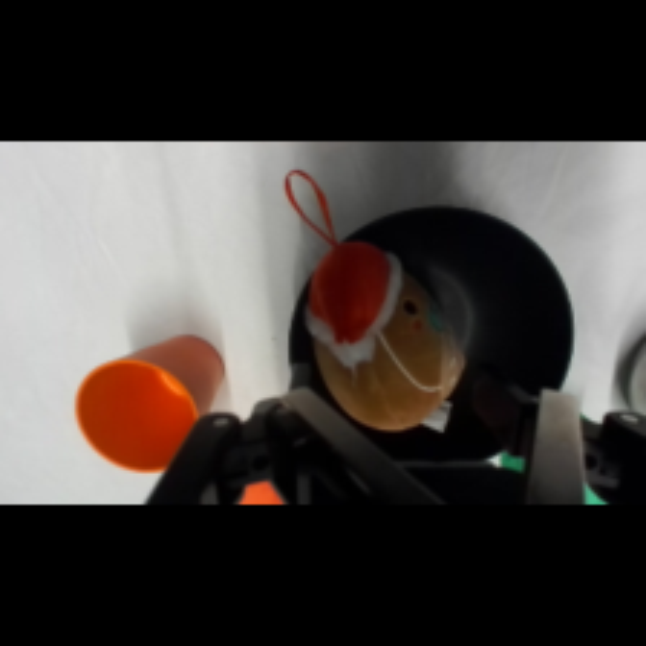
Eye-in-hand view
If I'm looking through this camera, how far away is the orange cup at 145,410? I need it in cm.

26.4

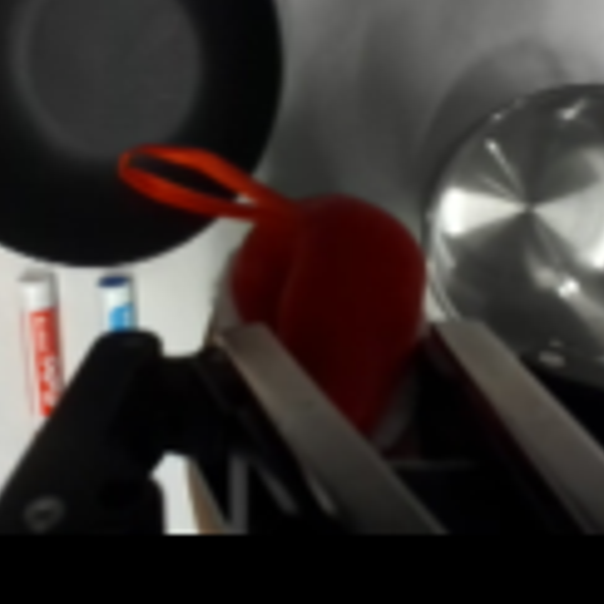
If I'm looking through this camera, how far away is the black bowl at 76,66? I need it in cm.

27.7

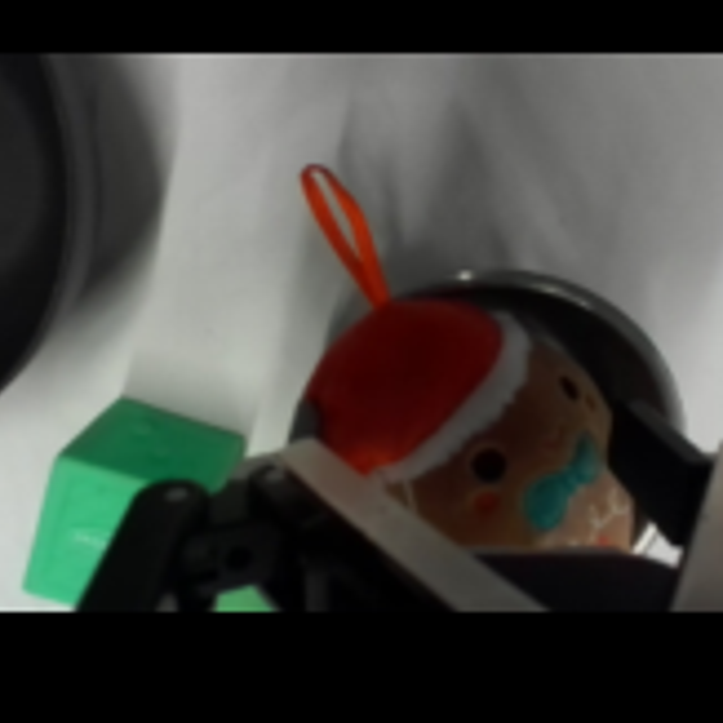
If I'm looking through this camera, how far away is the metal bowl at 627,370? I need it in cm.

17.9

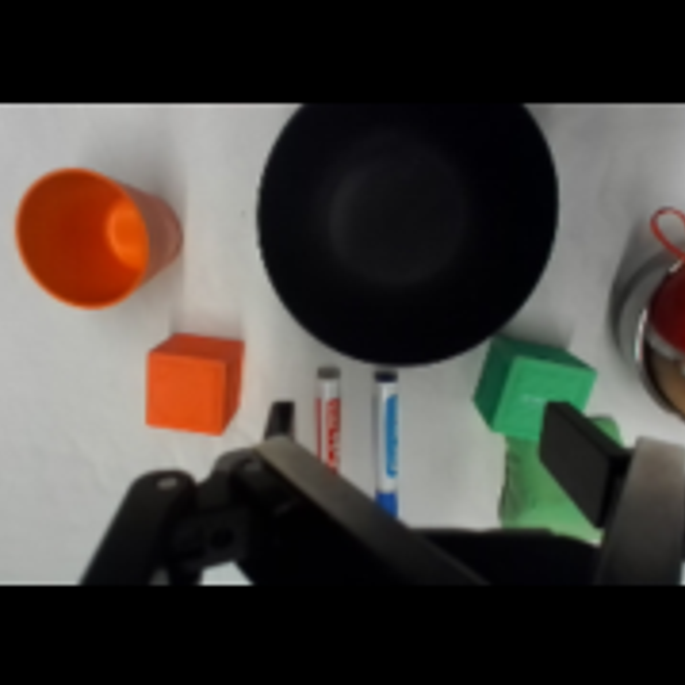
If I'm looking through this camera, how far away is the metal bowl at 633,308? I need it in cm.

30.9

